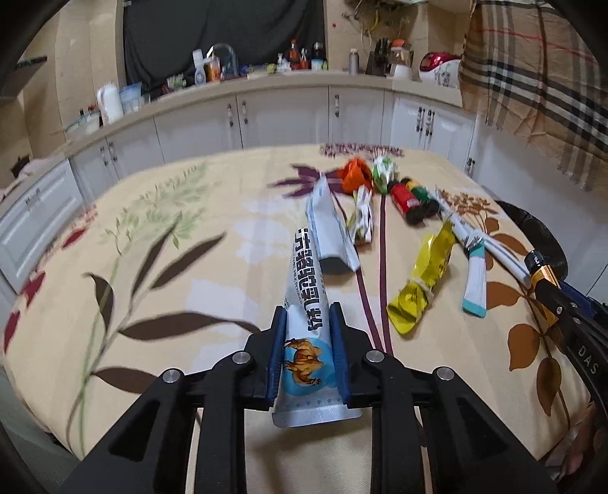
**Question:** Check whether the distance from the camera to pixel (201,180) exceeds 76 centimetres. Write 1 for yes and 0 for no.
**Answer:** 0

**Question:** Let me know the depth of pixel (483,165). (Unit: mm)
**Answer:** 550 millimetres.

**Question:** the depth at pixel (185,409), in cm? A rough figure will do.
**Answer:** 5 centimetres.

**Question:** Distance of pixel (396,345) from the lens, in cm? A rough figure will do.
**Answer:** 13 centimetres.

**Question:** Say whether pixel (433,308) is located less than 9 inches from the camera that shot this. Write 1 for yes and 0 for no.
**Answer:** 1

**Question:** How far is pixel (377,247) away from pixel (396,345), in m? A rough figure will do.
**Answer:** 0.09 metres.

